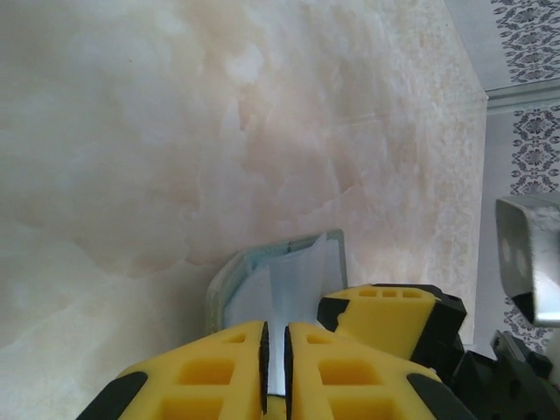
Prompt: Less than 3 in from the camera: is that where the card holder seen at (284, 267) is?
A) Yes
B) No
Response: B

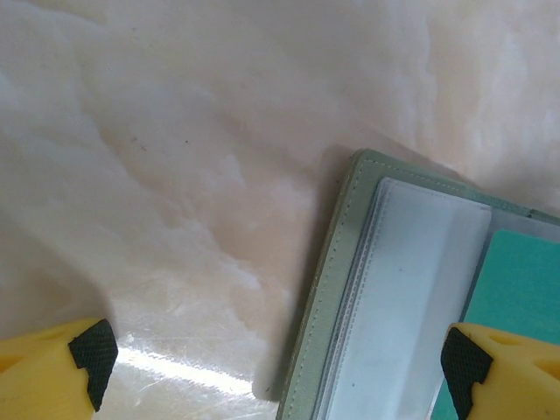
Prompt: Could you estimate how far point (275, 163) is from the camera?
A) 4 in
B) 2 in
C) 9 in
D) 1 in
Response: A

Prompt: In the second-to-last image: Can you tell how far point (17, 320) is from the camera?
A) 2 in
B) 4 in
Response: B

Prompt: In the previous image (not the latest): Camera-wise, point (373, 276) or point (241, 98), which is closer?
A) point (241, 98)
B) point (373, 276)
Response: A

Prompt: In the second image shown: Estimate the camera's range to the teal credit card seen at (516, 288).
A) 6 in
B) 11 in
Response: A

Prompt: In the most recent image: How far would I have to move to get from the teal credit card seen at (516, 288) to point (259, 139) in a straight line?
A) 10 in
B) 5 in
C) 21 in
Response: B

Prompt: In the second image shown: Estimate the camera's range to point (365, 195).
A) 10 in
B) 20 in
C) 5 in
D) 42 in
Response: C

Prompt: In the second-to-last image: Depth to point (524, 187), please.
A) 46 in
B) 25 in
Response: B

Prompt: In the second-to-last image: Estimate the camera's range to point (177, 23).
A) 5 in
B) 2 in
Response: A

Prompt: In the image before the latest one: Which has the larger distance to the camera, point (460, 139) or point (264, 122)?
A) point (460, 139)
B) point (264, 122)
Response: A

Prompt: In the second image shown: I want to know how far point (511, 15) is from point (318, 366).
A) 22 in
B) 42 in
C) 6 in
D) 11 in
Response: C

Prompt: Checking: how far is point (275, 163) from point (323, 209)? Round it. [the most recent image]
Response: 1 in

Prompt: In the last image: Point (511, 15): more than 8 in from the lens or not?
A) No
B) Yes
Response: A

